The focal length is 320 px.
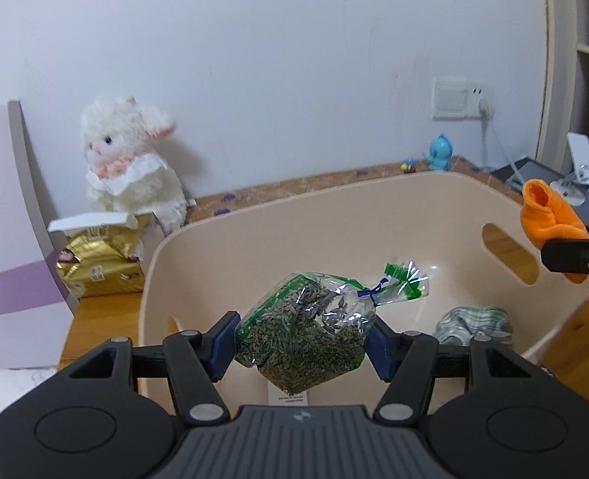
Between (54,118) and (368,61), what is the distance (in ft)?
1.844

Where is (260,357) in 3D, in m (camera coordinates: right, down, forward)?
(-0.014, 0.048, 0.125)

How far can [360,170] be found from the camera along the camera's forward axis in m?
0.590

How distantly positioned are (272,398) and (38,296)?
0.517 m

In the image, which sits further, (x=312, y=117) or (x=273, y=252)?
(x=312, y=117)

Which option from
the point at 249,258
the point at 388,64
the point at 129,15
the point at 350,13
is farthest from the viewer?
the point at 388,64

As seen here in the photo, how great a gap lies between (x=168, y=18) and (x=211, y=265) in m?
0.403

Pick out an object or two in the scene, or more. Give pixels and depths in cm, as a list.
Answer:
- beige plastic bin [258, 236]: 27.4 cm
- crumpled green-white cloth [472, 324]: 23.2 cm
- white plush lamb [129, 166]: 39.0 cm
- gold packet box [98, 257]: 34.8 cm

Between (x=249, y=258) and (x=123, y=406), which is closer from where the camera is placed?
(x=123, y=406)

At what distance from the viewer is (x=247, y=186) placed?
1.894 feet

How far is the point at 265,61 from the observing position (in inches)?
18.31

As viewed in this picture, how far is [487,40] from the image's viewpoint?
0.499m

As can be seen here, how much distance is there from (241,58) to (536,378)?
0.532m

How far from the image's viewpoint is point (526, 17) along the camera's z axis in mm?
470

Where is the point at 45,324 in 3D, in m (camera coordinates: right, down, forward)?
(-0.499, 0.168, 0.484)

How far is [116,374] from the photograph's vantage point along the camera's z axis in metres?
0.069

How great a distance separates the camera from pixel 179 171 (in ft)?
1.747

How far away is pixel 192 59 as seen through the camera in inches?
17.15
